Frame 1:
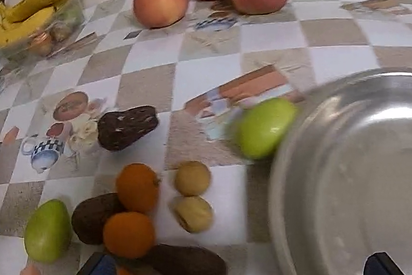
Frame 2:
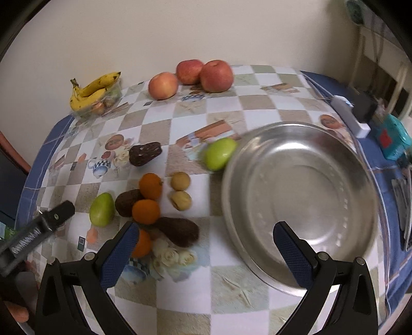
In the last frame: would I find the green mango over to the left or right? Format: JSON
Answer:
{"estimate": "left"}
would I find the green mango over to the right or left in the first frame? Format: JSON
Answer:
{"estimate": "left"}
